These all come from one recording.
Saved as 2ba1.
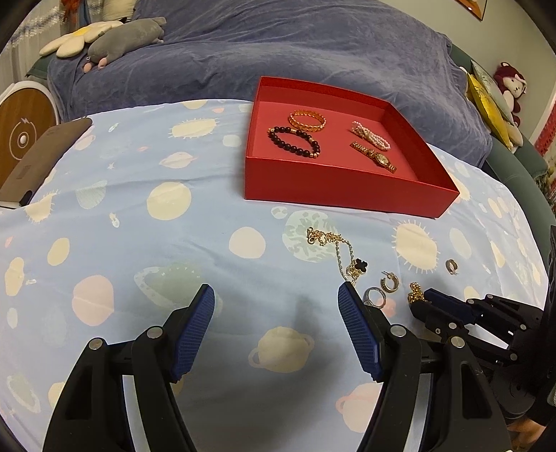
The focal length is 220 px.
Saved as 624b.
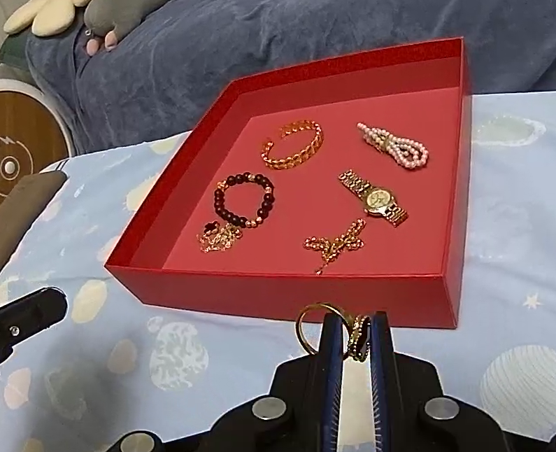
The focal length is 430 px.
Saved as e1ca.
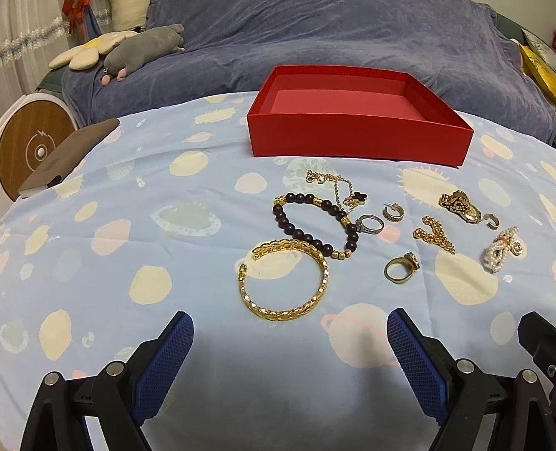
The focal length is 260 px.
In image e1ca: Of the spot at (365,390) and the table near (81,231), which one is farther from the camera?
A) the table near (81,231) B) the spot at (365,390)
A)
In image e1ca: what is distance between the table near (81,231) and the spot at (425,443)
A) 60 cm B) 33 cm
B)
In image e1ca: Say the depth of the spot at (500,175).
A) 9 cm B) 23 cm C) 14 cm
B)
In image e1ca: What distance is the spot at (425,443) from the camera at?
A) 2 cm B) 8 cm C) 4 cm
B)
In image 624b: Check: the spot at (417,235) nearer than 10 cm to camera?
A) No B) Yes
A)
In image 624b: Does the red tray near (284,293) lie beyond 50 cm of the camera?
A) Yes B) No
B)
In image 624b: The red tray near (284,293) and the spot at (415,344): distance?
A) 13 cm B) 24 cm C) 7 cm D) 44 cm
C)
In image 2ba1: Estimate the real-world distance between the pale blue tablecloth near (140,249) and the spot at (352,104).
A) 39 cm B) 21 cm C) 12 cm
A)
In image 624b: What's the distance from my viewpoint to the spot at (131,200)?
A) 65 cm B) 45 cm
B)
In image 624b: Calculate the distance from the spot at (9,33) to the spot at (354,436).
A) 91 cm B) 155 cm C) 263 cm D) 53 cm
B)
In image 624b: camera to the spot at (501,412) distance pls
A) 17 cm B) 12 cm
A)
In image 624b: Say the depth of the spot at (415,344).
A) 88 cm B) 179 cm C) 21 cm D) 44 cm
C)
